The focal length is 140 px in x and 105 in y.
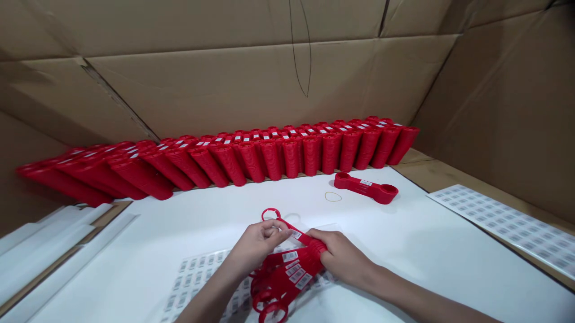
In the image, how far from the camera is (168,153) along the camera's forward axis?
0.361 meters

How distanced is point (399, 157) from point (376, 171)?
92 millimetres

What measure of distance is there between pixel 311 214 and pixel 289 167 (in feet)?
0.618

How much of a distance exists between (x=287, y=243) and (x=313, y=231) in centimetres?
8.7

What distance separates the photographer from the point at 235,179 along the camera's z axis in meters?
0.462

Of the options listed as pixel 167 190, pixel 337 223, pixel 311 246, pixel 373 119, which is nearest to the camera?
pixel 311 246

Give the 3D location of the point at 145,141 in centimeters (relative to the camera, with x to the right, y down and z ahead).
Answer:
(-48.2, -8.0, 47.4)

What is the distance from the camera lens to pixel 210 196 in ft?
1.459

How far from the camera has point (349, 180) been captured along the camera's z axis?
38.9 centimetres

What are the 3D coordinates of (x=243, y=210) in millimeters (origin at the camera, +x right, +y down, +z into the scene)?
(-133, 185, 395)

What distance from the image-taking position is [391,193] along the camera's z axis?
1.114 ft

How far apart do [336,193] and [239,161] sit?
30.4cm

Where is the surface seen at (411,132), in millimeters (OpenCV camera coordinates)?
(338, -104, 412)

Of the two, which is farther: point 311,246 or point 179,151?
point 179,151

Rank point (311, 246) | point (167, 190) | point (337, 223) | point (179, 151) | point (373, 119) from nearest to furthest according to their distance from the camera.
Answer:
point (311, 246)
point (337, 223)
point (179, 151)
point (167, 190)
point (373, 119)

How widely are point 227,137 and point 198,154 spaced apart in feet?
0.415

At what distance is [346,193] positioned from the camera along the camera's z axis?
1.338ft

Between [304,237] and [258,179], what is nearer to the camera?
[304,237]

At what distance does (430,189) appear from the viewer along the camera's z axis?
397 millimetres

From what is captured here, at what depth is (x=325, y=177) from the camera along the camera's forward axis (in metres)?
0.480

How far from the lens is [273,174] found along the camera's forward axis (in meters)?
0.467

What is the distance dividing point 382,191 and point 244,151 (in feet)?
1.207
